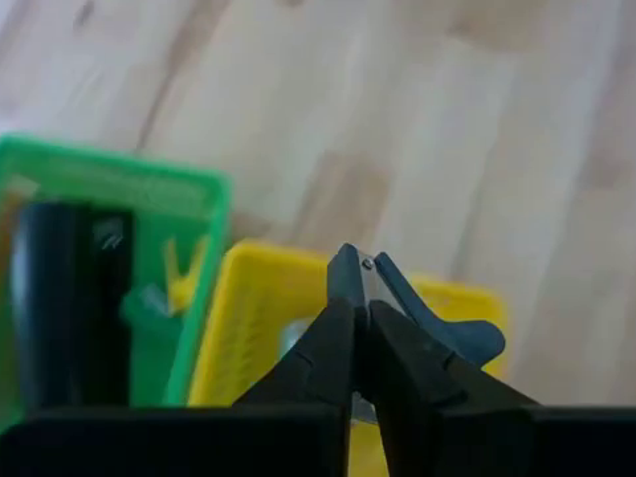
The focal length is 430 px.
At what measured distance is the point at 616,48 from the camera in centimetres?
27.7

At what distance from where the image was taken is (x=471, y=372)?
0.224 ft

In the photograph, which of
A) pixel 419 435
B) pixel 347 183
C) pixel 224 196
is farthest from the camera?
pixel 347 183

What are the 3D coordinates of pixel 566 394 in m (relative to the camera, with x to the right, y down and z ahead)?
(0.144, 0.090, 0.244)

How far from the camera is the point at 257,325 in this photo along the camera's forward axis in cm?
23.8

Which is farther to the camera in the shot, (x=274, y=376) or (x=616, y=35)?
(x=616, y=35)

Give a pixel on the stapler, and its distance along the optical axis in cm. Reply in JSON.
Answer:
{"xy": [68, 312], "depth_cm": 21.1}

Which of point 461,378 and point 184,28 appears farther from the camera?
point 184,28

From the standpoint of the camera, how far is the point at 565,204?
261mm

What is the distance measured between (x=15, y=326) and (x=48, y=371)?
0.027 m

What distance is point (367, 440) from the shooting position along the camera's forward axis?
0.778 ft

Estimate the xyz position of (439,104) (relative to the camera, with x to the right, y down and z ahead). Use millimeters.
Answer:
(77, -86, 273)

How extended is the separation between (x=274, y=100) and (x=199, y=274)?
0.130 metres

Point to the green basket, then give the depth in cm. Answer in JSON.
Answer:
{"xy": [179, 186], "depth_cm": 21.5}

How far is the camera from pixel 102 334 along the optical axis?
22.4 centimetres

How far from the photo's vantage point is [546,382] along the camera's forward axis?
9.66 inches

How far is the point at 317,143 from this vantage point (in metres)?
0.270

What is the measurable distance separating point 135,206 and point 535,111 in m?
0.249

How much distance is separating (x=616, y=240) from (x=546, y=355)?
8.3 centimetres
